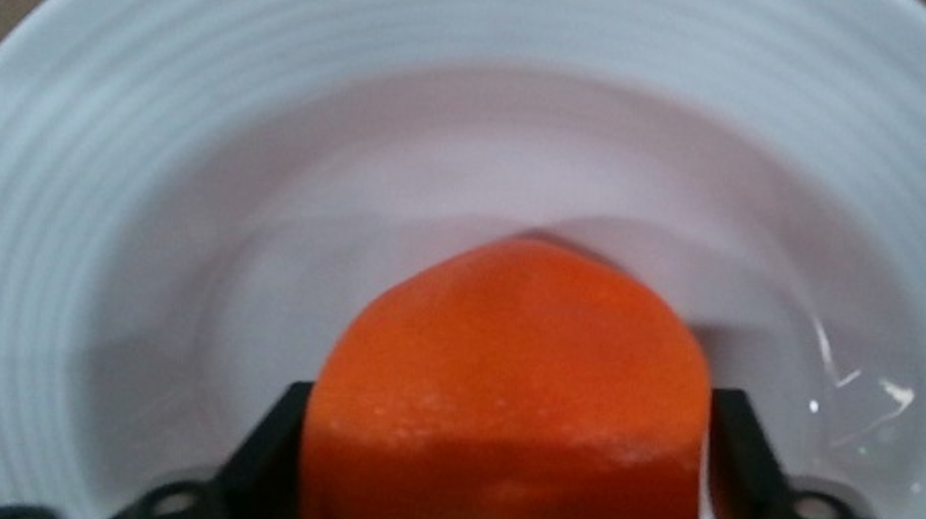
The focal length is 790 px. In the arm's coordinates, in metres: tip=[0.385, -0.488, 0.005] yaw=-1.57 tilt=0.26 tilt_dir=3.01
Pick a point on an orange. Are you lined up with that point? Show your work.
Orange: pixel (505, 430)
Spot straight below the gripper: (522, 412)
Error right in the image ~ 0.003 m
Error up in the image ~ 0.034 m (measured in the arm's xy plane; from this camera angle, the point appears below the landing spot)
Image right, in the arm's axes = (cos(yaw), sin(yaw)) = (cos(-1.57), sin(-1.57)) = (0.001, -1.000)
Image up, in the arm's axes = (-sin(yaw), cos(yaw)) = (1.000, 0.001)
Move = error right * image right + error up * image up = 0.003 * (0.001, -1.000) + 0.034 * (1.000, 0.001) = (0.034, -0.003) m
Target = tip + move = (0.385, -0.488) + (0.034, -0.003) = (0.419, -0.491) m
Distance to move = sqrt(0.034**2 + (-0.003)**2) = 0.034 m
Lined up (within 0.02 m)? 0.034 >= 0.02, so no
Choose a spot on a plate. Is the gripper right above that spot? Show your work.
Plate: pixel (216, 55)
Spot straight below the gripper: (522, 412)
Error right in the image ~ -0.040 m
Error up in the image ~ 0.088 m
Image right, in the arm's axes = (cos(yaw), sin(yaw)) = (cos(-1.57), sin(-1.57)) = (0.001, -1.000)
Image up, in the arm's axes = (-sin(yaw), cos(yaw)) = (1.000, 0.001)
Move = error right * image right + error up * image up = -0.040 * (0.001, -1.000) + 0.088 * (1.000, 0.001) = (0.088, 0.040) m
Target = tip + move = (0.385, -0.488) + (0.088, 0.040) = (0.473, -0.448) m
Distance to move = sqrt(0.088**2 + 0.040**2) = 0.097 m
Lined up (within 0.02 m)? 0.097 >= 0.02, so no
